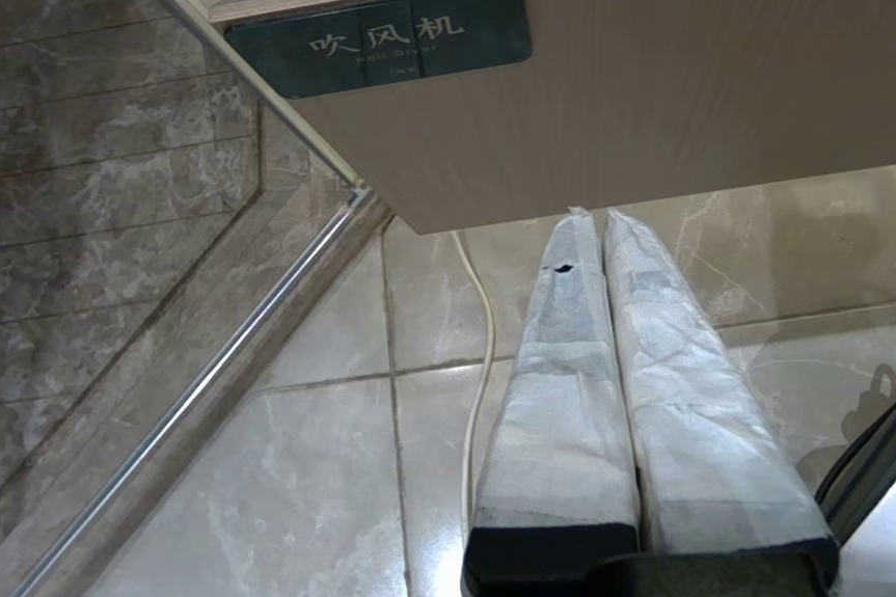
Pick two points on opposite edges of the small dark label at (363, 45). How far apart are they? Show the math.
Actual size ≈ 9.7 cm
Endpoints: (251, 64), (526, 18)
Size in the image = √((526 − 251)² + (64 − 18)²) = 279 px
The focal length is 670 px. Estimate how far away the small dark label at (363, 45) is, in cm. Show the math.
Depth = focal length × actual size ÷ size in the image = 670 × 9.7 ÷ 279 = 23.3 cm
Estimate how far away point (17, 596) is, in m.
0.553
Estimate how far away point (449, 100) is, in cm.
28.0
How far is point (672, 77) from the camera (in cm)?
27.4
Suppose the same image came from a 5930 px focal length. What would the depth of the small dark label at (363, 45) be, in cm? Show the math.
Depth = focal length × actual size ÷ size in the image = 5930 × 9.7 ÷ 279 = 206.2 cm
